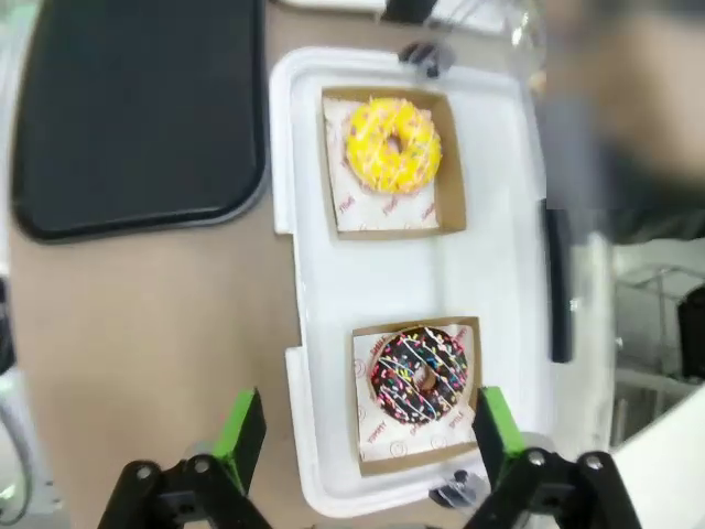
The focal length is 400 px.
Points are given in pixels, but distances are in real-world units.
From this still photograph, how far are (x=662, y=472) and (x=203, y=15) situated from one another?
1001mm

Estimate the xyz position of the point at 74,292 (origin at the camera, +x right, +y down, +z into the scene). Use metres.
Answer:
(-0.253, 0.018, 0.299)

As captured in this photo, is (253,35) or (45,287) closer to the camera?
(45,287)

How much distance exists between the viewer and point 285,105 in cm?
33.2

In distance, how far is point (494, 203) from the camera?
1.347 ft

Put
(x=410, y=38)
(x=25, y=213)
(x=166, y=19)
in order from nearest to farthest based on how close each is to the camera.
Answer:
(x=25, y=213) < (x=166, y=19) < (x=410, y=38)

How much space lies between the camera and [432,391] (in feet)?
1.132

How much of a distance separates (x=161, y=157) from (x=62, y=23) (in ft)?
0.753

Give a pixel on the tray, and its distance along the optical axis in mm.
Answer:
[133, 122], 315 mm

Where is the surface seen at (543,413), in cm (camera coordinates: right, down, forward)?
(22.9, 16.9, 41.9)

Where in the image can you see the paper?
(388, 205)

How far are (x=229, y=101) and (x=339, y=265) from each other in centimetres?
18.7

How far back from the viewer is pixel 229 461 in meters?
0.099

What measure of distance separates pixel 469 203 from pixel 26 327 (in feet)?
1.526

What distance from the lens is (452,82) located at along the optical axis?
0.386 meters

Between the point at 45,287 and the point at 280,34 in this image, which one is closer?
the point at 45,287

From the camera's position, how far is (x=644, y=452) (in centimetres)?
49.3

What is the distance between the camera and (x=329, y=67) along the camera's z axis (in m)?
0.345

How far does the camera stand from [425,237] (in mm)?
385
